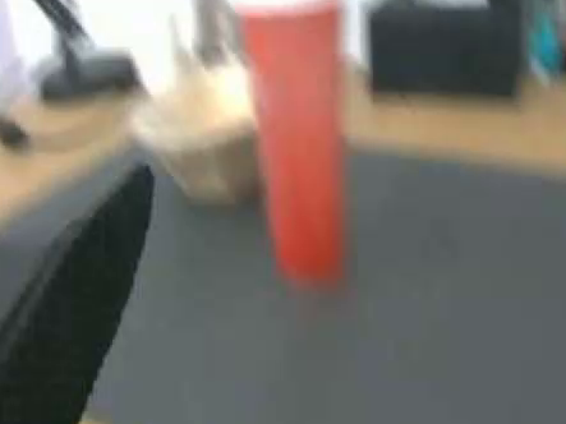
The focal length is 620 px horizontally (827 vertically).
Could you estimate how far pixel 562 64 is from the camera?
125.0cm

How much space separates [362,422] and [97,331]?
0.30 meters

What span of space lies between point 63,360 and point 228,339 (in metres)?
0.38

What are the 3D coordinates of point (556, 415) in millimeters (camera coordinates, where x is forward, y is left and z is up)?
(365, -167, -94)

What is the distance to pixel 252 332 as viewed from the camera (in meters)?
0.47

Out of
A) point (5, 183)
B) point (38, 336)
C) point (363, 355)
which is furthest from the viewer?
point (5, 183)

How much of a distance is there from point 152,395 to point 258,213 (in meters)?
0.22

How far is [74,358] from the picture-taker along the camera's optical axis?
0.10 meters

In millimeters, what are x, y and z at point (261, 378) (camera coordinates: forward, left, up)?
(427, 13, -84)

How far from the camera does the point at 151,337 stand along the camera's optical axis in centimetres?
47.9

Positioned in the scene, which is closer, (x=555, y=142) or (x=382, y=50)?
(x=555, y=142)

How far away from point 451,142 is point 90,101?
1.791 feet

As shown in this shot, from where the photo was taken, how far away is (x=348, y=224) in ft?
1.91

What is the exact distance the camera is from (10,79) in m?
1.37

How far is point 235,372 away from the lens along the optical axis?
43.5 cm

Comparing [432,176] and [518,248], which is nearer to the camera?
[518,248]

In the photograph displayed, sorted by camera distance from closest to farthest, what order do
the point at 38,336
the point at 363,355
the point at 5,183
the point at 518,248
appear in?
the point at 38,336
the point at 363,355
the point at 518,248
the point at 5,183

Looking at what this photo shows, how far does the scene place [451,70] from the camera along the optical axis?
787 millimetres

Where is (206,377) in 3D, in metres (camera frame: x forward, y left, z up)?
(0.437, 0.051, -0.084)

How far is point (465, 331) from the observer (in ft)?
1.43

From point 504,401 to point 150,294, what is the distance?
0.948ft

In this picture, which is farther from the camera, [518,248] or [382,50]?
[382,50]

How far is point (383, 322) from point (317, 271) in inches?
2.83
